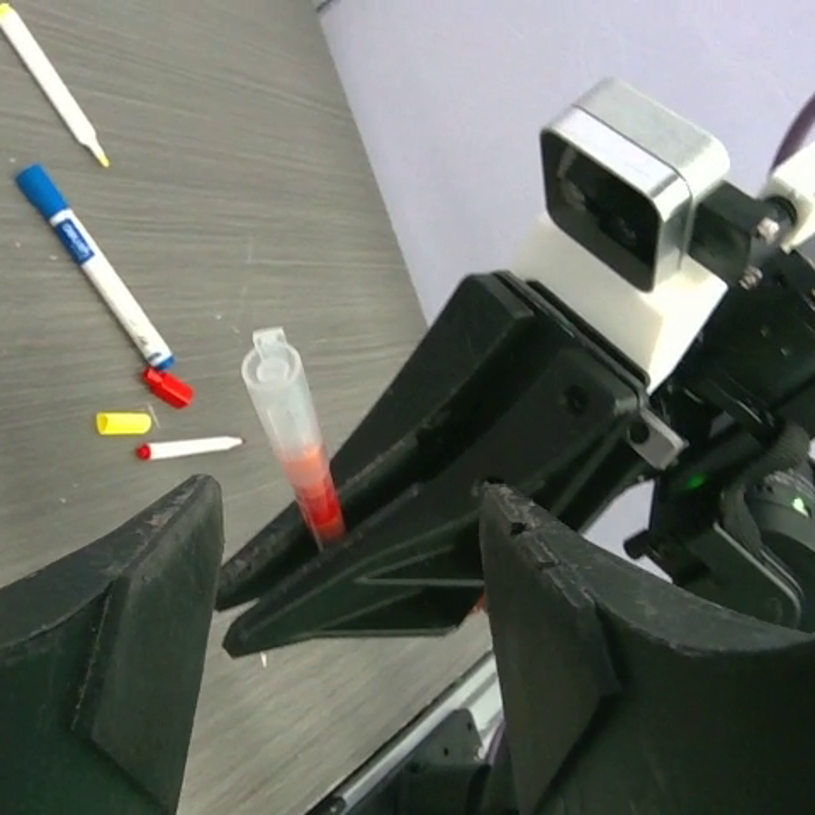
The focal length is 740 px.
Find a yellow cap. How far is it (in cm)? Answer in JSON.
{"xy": [114, 423], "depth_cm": 42.7}
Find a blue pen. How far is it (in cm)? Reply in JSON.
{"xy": [34, 182], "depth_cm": 43.2}
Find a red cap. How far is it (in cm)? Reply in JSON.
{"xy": [174, 391], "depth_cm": 46.6}
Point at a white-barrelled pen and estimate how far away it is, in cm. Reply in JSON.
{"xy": [39, 58], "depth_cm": 46.8}
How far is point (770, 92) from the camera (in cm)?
60.2
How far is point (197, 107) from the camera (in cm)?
58.8
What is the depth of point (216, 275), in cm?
54.5
